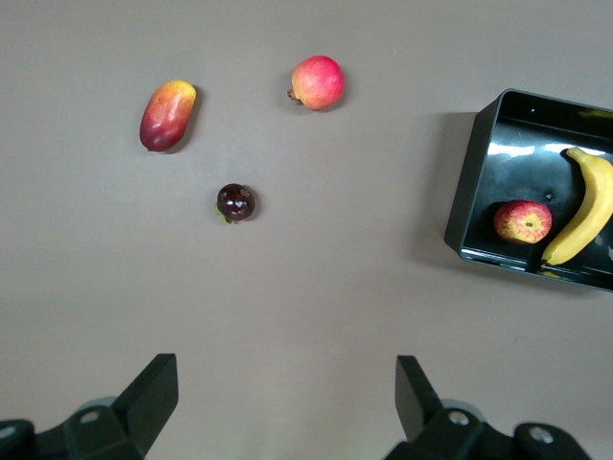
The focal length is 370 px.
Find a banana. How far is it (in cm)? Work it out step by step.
Pixel: (585, 211)
Opposite edges: (572, 257), (595, 157)
Size in pixels = √((595 − 572)² + (257 − 157)²) = 103 px
True size ≈ 16.1 cm
Distance = focal length × true size ÷ size in pixels = 370 × 16.1 ÷ 103 = 57.8 cm
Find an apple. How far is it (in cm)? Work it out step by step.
Pixel: (523, 221)
Opposite edges: (522, 200), (522, 243)
Size in pixels = 243 − 200 = 43 px
True size ≈ 6.5 cm
Distance = focal length × true size ÷ size in pixels = 370 × 6.5 ÷ 43 = 55.9 cm
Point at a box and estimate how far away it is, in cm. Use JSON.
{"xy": [470, 191], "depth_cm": 53.7}
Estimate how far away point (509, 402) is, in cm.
65.7
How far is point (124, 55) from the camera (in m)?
0.609
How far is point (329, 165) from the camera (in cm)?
61.8
